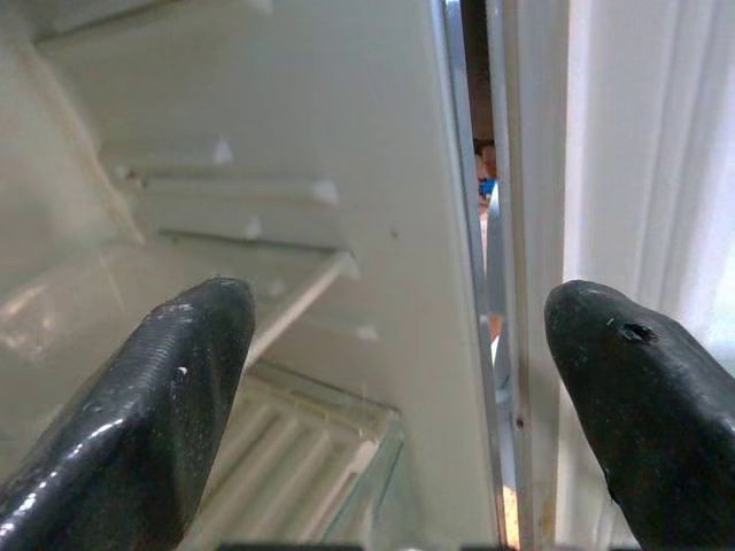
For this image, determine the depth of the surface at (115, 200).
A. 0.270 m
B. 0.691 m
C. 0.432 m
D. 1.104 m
C.
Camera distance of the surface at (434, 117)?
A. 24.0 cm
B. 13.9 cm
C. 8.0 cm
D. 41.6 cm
A.
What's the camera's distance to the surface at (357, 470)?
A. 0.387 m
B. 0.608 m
A.
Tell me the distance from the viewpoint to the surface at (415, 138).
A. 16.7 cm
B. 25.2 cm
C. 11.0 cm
B.
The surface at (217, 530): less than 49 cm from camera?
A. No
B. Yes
B.
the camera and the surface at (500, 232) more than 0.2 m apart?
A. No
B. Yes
B.
